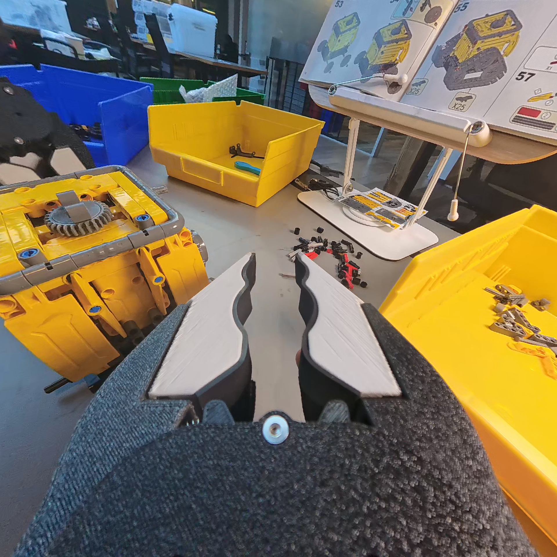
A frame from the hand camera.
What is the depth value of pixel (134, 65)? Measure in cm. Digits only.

325.0

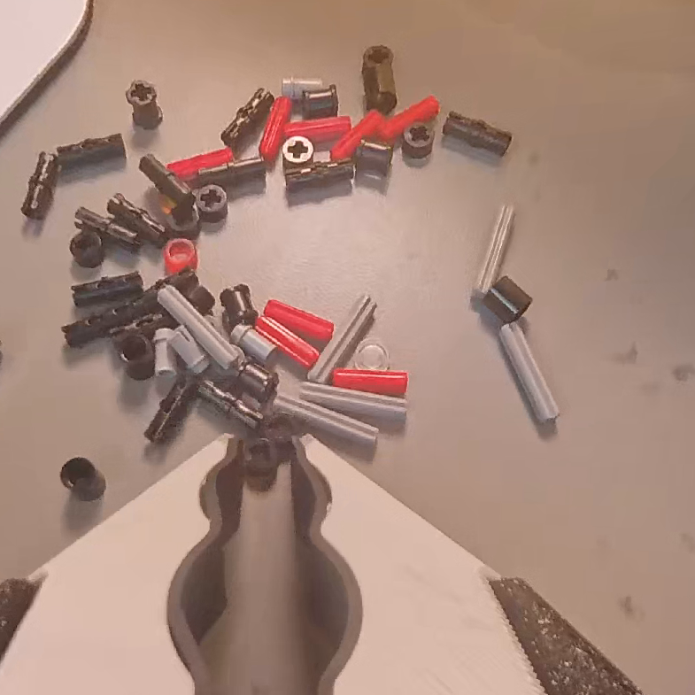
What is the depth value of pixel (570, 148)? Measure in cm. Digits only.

19.4

